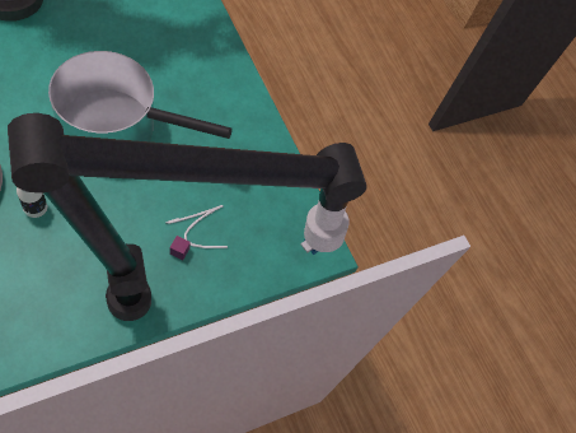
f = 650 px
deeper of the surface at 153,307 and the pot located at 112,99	the pot located at 112,99
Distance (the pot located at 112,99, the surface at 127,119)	0.06 m
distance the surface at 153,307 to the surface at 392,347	0.95 m
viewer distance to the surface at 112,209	1.27 m
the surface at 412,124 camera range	2.36 m
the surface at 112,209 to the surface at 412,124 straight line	1.38 m
